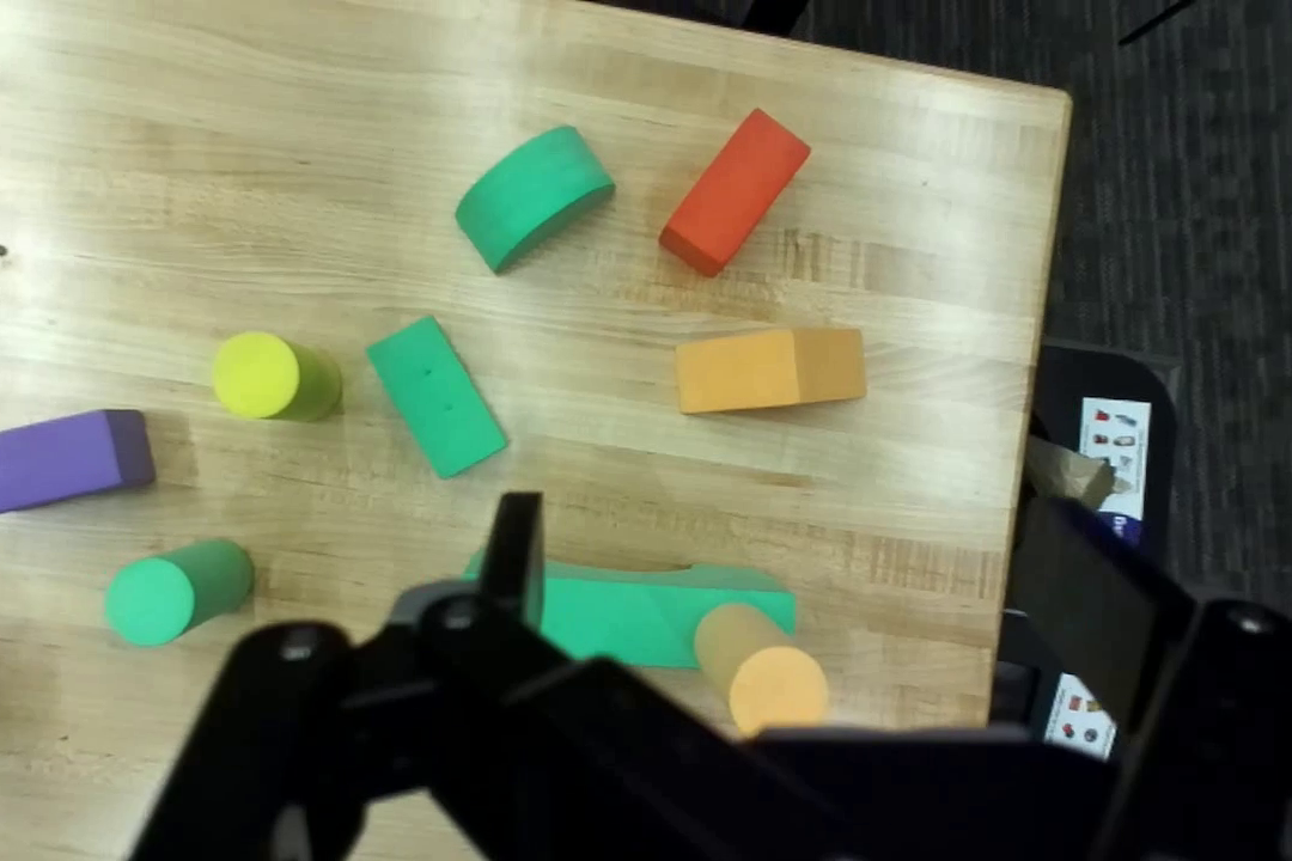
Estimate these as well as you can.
### will need to grip the orange wedge, how wide is it
(a) 2.7 cm (b) 3.8 cm
b

### Which is the closer of the two, the yellow cylinder at pixel column 270, row 377 or the orange cylinder at pixel column 778, row 689?
(a) the orange cylinder (b) the yellow cylinder
a

### Could you tell me how long the orange wedge is in the real world?
(a) 10.0 cm (b) 17.6 cm
a

### How far away from the viewer does the purple arch at pixel column 42, row 463 sit?
(a) 118.4 cm (b) 69.9 cm (c) 200.3 cm (d) 41.3 cm
d

